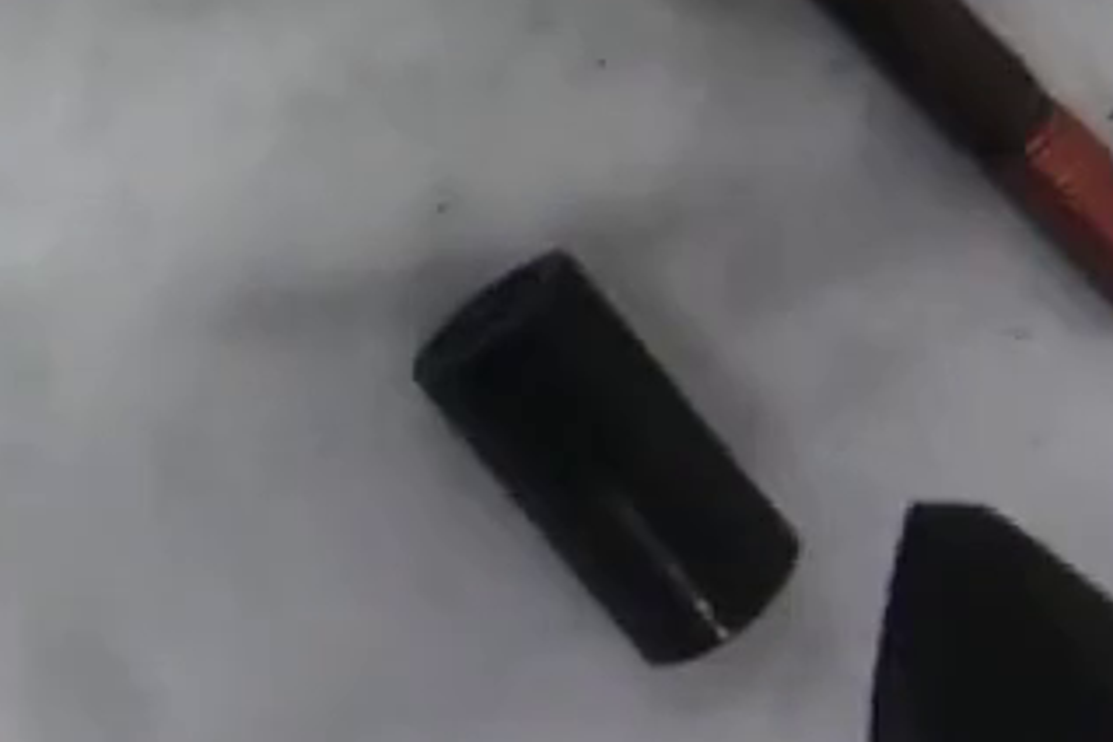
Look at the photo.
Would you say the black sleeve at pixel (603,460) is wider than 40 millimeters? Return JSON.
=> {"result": false}
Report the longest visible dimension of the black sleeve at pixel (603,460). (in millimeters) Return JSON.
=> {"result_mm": 37}
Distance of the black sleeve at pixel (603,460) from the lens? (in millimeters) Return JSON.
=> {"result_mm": 150}
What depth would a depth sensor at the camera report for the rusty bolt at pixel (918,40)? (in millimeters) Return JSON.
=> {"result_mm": 162}
